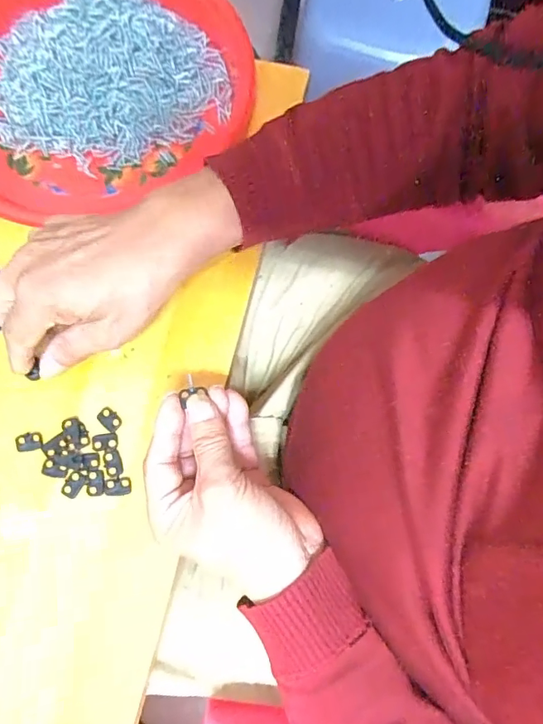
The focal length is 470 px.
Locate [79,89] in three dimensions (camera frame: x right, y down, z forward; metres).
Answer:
(-0.145, -0.200, 0.400)

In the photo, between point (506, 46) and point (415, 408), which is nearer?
point (415, 408)

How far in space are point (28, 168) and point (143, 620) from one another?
1.175 feet

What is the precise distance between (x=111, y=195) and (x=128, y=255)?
123 millimetres

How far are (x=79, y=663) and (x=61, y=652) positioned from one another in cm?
1.5

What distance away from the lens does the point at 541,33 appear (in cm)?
29.2

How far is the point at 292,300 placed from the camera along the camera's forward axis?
0.419 metres

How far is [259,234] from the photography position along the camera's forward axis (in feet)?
1.147

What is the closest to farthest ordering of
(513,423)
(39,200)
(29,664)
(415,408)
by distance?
(513,423)
(415,408)
(29,664)
(39,200)

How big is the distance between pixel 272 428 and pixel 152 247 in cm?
15.4

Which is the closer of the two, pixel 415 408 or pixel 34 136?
pixel 415 408

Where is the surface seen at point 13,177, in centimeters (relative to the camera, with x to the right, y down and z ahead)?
(-20.0, -13.7, 40.0)

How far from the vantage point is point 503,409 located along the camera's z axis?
0.219 metres

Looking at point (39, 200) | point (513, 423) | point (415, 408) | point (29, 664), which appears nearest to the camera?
point (513, 423)

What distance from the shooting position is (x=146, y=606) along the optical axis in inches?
12.37

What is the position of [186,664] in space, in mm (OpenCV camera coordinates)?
(-60, 215, 302)

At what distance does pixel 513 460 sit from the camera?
20.7 centimetres

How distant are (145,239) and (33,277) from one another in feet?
0.221

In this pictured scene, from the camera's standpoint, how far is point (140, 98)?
40.2cm

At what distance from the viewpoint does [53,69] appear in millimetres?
397

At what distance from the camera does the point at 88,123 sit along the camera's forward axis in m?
0.404

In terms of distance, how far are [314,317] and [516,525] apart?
0.259 m
